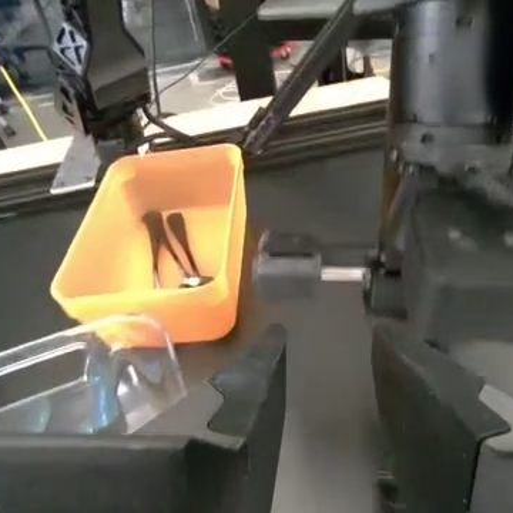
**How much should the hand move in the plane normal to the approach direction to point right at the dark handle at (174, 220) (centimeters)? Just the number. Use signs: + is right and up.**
(-12.4, -6.6)

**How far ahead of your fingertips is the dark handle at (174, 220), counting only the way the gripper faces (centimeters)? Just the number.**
36.0

